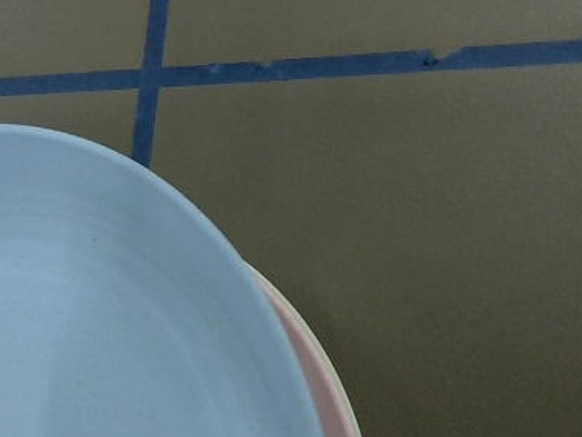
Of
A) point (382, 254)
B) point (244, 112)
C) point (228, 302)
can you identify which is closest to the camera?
point (228, 302)

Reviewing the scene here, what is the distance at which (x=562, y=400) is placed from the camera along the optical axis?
0.822ft

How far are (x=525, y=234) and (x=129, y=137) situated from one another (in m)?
0.170

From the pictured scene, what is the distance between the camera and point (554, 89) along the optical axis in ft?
0.906

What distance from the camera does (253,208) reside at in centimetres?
29.3

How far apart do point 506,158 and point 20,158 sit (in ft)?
0.574

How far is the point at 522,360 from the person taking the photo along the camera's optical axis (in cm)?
25.6

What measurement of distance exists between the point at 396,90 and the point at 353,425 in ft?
0.436

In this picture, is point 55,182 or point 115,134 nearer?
point 55,182

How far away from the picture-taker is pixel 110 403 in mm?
191

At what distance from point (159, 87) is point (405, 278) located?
138 millimetres

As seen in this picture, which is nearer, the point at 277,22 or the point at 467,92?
the point at 467,92

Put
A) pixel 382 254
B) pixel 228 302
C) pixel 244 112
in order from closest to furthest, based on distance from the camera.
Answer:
1. pixel 228 302
2. pixel 382 254
3. pixel 244 112

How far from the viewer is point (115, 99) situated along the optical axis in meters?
0.322

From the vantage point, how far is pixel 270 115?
301 millimetres

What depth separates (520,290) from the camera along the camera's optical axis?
0.859 feet

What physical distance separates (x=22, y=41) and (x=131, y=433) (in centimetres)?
22.8

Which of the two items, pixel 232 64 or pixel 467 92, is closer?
pixel 467 92

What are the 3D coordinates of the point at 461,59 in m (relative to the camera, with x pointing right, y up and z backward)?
(0.069, 0.064, -0.287)

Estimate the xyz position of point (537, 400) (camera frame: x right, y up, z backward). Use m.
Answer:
(0.084, -0.062, -0.252)

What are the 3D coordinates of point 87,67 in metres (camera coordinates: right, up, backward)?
(-0.095, 0.071, -0.330)

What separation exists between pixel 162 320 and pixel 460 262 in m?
0.123

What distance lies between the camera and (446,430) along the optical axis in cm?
25.6
